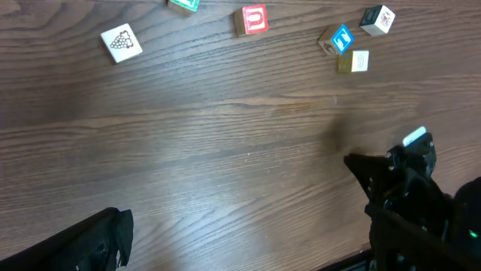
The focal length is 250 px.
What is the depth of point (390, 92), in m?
0.45
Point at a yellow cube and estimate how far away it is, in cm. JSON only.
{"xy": [353, 61], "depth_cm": 35.8}
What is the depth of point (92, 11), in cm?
25.7
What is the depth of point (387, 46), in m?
0.41
